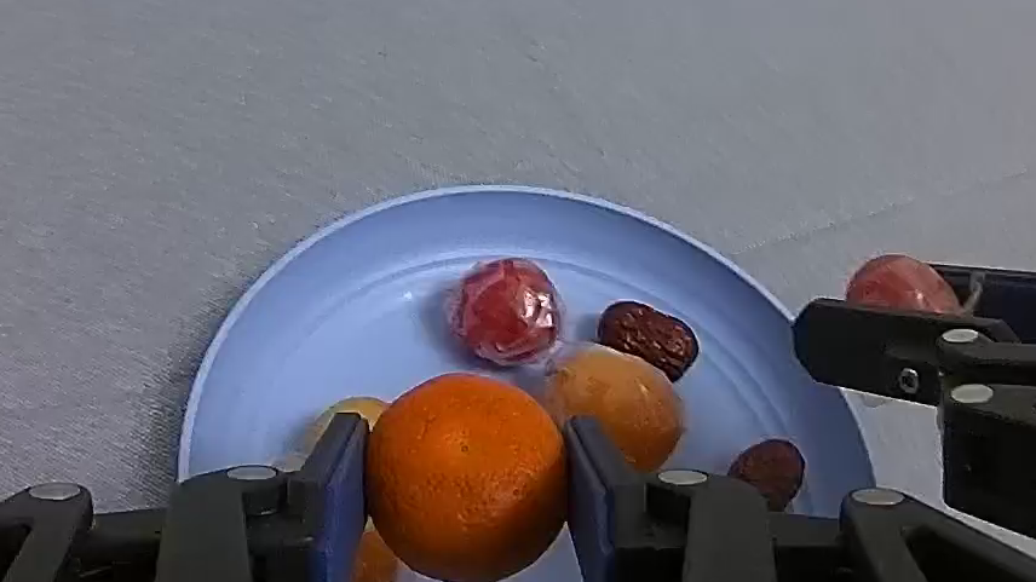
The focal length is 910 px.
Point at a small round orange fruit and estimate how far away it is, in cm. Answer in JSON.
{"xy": [616, 389], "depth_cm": 24.0}
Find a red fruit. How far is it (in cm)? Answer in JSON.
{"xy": [501, 306], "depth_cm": 25.9}
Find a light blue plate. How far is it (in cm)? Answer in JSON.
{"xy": [347, 317], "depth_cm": 26.7}
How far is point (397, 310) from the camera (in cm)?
27.5
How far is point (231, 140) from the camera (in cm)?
31.4
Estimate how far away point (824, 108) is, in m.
0.404
